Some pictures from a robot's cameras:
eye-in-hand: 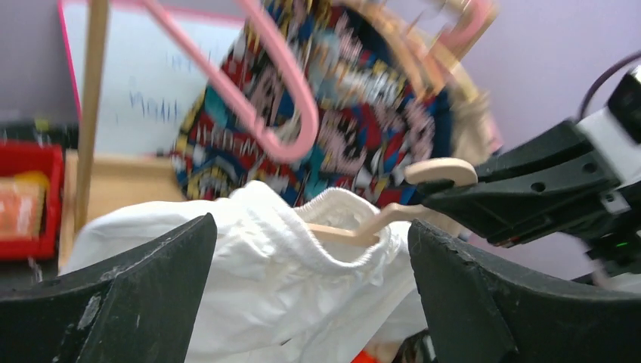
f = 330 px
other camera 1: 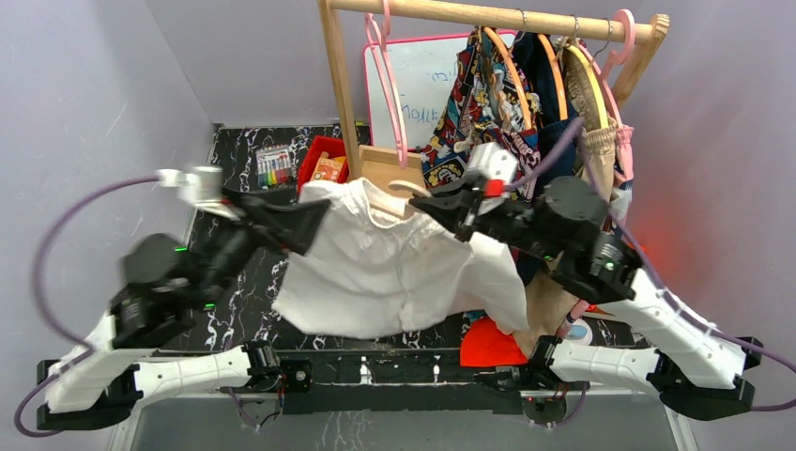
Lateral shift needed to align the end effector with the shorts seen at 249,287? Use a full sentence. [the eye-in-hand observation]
Lining my fingers up with the shorts seen at 249,287 takes a sideways move of 5.1 cm to the left.
